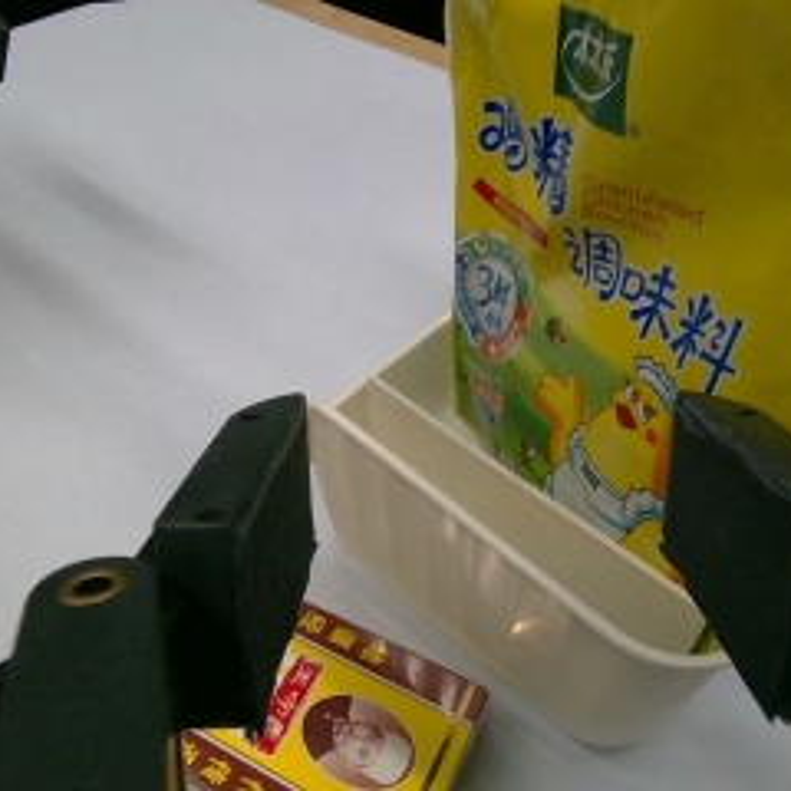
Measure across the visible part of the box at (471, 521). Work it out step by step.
Real size ≈ 13.6 cm
Opposite edges: (355, 389), (649, 723)
Size in the image = sqrt((649 - 355)^2 + (723 - 389)^2) = 445 px
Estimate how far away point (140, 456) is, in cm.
29.3
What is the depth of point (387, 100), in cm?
51.3
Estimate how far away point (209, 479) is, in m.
0.078
